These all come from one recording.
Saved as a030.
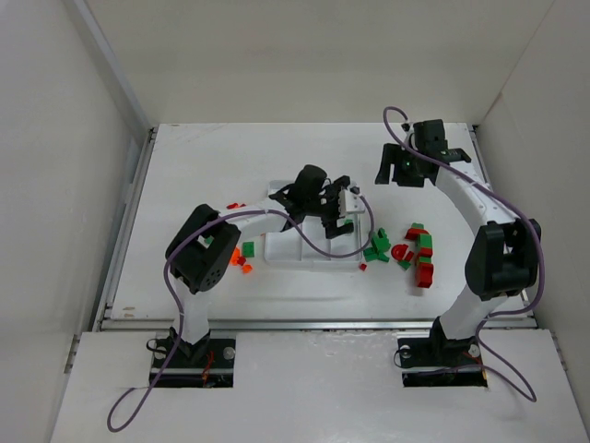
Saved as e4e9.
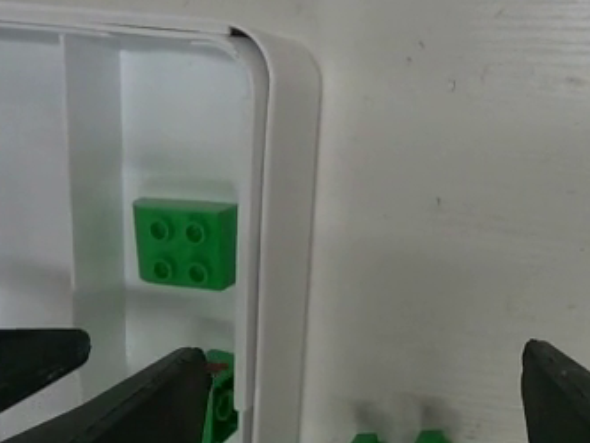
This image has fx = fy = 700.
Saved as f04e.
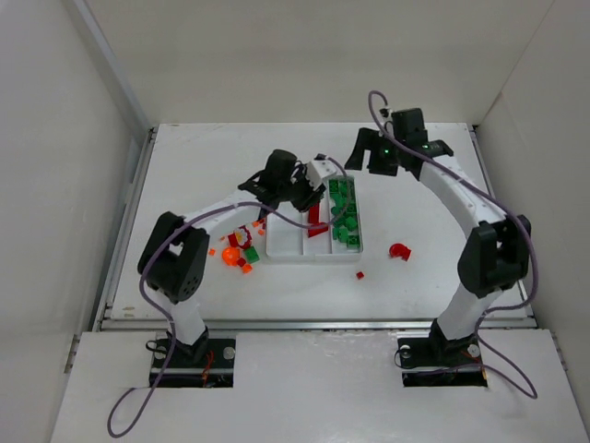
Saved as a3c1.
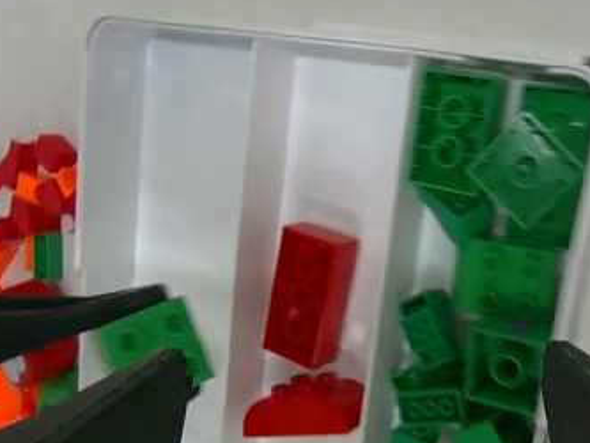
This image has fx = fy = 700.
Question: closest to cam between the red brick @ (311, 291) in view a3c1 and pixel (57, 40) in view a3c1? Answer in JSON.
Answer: {"estimate": "red brick @ (311, 291) in view a3c1"}

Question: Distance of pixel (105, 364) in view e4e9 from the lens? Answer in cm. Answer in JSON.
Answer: {"estimate_cm": 32.3}

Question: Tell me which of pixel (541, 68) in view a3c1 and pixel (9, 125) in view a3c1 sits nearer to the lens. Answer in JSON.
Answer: {"estimate": "pixel (541, 68) in view a3c1"}

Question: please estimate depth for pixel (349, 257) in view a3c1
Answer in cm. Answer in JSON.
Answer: {"estimate_cm": 33.2}

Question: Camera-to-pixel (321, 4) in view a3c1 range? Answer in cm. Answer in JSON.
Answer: {"estimate_cm": 34.7}

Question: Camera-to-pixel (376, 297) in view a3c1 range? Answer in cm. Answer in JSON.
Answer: {"estimate_cm": 33.6}

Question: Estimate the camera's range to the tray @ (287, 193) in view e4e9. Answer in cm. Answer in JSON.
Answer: {"estimate_cm": 26.4}

